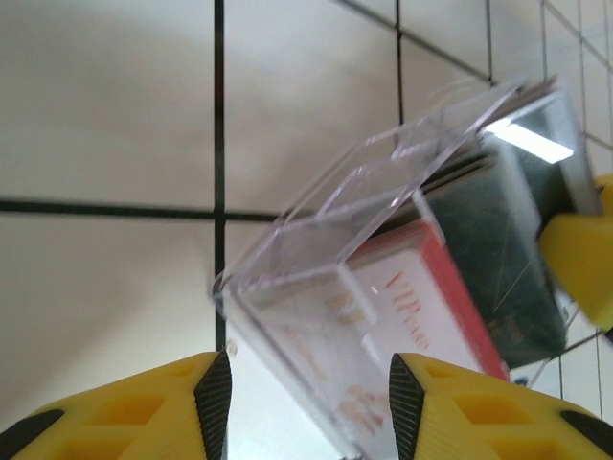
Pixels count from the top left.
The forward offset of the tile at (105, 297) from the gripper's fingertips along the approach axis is 1.7 cm.
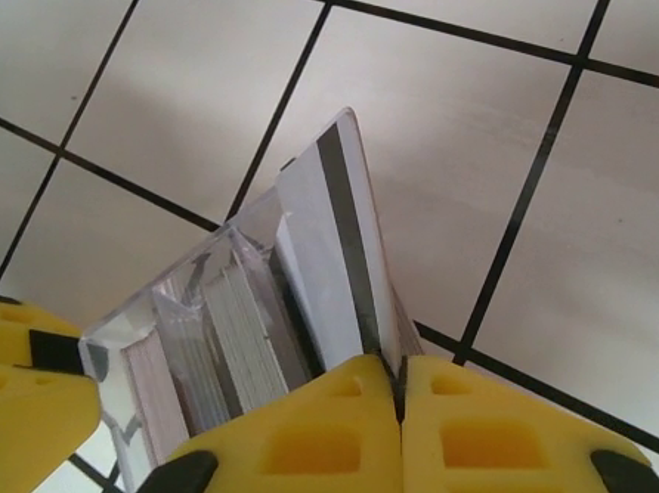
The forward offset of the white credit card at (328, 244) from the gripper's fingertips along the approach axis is 2.8 cm.
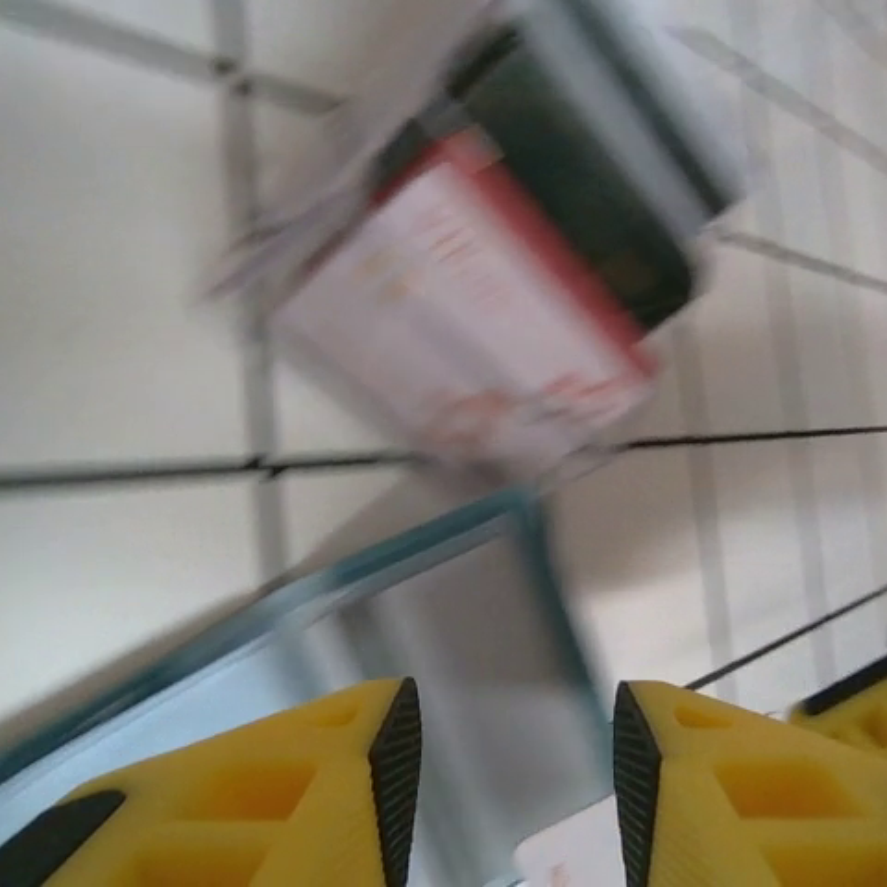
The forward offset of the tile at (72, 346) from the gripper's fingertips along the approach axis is 7.8 cm.
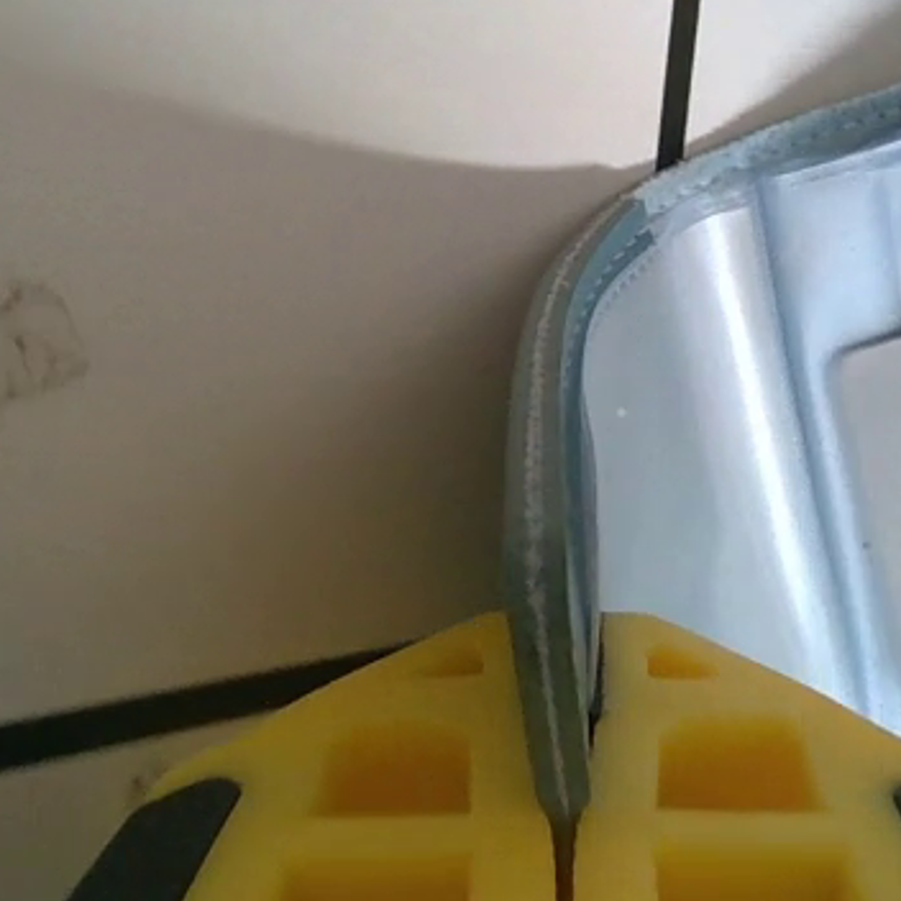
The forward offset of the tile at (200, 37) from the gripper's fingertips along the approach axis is 1.1 cm.
